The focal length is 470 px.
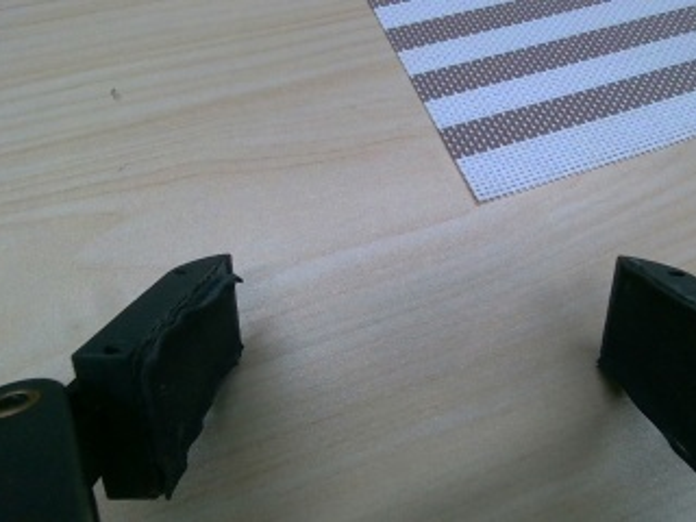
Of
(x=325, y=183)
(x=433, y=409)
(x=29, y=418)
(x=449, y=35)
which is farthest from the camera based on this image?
(x=449, y=35)

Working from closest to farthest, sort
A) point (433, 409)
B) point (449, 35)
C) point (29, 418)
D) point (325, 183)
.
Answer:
point (29, 418)
point (433, 409)
point (325, 183)
point (449, 35)

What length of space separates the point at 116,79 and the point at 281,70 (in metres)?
0.05

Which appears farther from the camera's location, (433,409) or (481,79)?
(481,79)

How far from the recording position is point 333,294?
0.11 meters

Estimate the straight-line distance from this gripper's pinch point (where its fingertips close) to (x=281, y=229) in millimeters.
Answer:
38

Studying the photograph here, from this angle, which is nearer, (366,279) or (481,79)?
(366,279)

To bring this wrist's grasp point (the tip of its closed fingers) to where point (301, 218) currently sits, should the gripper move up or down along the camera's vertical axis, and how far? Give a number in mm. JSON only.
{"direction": "up", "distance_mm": 18}

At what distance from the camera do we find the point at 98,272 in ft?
0.38

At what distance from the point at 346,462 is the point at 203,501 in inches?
1.10

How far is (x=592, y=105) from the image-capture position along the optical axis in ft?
0.43

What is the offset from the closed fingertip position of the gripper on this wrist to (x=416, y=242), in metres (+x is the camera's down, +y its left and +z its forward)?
(-0.012, 0.001, 0.002)

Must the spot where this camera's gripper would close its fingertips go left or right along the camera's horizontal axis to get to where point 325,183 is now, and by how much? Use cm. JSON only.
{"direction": "left", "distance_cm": 2.4}

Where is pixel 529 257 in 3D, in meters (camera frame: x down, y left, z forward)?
(-0.001, -0.044, 0.111)

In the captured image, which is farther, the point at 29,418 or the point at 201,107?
the point at 201,107

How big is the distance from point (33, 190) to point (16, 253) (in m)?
0.02

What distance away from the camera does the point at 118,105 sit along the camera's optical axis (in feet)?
0.47

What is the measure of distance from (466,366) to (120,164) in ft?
0.34

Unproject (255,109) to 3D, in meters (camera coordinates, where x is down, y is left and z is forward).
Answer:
(-0.044, 0.026, 0.138)

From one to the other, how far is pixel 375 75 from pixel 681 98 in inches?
3.59

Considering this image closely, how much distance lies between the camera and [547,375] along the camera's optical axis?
0.322 ft

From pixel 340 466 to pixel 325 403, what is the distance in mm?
13

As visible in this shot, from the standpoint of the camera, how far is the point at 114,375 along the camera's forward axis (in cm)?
6.5

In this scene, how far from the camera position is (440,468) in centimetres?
9.1

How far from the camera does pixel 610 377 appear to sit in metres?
0.10

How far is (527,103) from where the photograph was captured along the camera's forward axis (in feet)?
0.44

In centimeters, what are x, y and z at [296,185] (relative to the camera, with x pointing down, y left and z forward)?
(-2.0, 1.3, 12.5)
